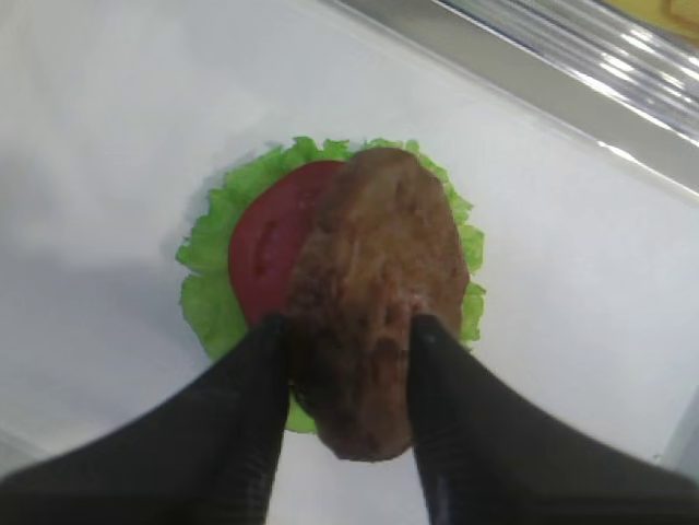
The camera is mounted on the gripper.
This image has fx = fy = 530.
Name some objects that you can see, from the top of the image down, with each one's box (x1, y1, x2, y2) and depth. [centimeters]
green lettuce leaf: [176, 137, 485, 432], 20.9 cm
red tomato slice: [228, 161, 344, 326], 20.3 cm

